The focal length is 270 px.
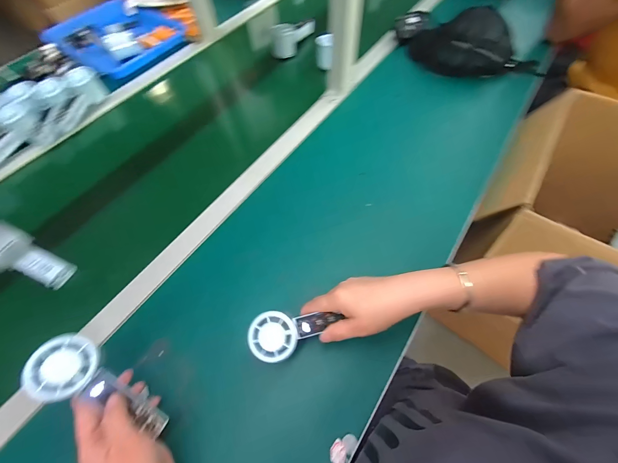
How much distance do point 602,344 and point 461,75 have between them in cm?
63.8

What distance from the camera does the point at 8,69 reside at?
2.362 ft

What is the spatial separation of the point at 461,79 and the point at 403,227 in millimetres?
395

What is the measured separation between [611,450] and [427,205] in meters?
0.44

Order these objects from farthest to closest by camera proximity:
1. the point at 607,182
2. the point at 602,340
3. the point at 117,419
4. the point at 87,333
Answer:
the point at 607,182 > the point at 87,333 > the point at 117,419 > the point at 602,340

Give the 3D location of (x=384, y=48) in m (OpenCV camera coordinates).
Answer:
(0.198, -0.480, 0.713)

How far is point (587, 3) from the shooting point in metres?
0.61

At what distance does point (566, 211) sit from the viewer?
2.647ft

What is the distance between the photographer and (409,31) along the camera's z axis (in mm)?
691

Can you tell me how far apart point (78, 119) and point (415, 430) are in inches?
33.13

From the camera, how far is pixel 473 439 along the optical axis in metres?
0.21

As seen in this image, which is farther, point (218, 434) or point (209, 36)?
point (209, 36)

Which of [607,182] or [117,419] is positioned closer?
[117,419]

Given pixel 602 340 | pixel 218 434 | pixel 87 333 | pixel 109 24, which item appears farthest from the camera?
pixel 109 24

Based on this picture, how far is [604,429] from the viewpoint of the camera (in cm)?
16.9

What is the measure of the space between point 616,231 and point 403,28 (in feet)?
2.47

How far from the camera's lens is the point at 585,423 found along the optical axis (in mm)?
180

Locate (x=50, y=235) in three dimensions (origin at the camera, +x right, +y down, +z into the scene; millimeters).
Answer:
(-455, 7, 479)

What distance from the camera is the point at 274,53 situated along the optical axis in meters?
0.72

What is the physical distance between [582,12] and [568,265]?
734mm

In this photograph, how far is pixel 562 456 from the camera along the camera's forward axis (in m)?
0.17

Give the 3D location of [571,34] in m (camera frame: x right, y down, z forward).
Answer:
(0.644, -0.486, 0.668)

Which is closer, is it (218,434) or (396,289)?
(396,289)
